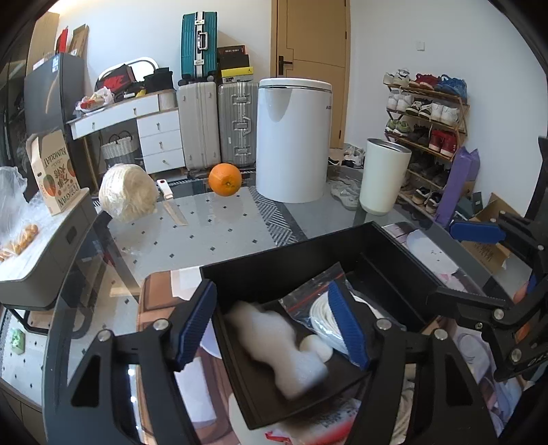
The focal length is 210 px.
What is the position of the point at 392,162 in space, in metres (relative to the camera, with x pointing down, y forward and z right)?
(-0.105, 0.288, 0.193)

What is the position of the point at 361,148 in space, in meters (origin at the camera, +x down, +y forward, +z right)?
(-0.893, 2.096, 1.000)

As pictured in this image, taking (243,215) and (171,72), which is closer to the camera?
(243,215)

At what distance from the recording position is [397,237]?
303 millimetres

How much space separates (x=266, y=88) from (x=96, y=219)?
427mm

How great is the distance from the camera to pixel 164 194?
0.40 m

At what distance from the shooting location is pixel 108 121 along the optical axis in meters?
1.08

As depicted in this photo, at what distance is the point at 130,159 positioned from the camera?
1384 mm

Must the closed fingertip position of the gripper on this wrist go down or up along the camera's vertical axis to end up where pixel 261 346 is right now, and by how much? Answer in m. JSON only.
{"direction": "down", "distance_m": 0.062}

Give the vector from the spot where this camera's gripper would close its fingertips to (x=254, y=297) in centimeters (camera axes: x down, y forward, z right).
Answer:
(3.0, 5.8, -1.7)

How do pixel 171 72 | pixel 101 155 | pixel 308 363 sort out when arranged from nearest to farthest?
pixel 308 363, pixel 171 72, pixel 101 155

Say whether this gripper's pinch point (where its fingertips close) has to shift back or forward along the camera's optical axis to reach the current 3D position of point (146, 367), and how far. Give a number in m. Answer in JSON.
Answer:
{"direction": "back", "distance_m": 0.083}

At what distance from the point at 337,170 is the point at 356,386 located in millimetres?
519

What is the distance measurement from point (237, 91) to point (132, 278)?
152.8 centimetres

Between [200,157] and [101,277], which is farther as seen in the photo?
[200,157]

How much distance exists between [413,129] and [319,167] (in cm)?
152.0

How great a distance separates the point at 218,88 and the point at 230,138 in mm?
425

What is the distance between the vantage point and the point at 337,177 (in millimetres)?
502

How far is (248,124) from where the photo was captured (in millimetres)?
1482

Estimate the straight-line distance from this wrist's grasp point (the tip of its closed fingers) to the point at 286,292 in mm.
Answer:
81

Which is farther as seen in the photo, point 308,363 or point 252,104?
point 252,104

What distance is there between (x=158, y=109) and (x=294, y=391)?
5.640 feet

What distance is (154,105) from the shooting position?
118.1cm

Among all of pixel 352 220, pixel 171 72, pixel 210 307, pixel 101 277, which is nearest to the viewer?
pixel 210 307

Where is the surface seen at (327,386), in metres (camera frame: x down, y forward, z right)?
(0.131, 0.133, 0.045)

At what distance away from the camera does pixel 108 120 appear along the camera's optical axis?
1082mm

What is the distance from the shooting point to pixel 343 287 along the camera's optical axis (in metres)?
0.10
